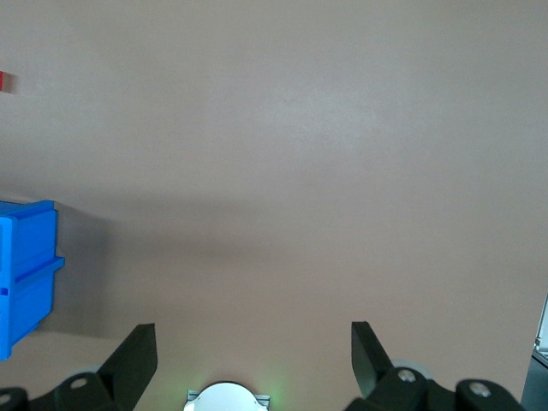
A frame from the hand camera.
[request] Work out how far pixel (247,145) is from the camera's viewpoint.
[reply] roughly 0.648 metres
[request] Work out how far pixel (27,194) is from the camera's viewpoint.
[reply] roughly 0.657 metres
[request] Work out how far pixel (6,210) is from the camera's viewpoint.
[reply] roughly 0.570 metres
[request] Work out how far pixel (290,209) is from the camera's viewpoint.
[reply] roughly 0.671 metres
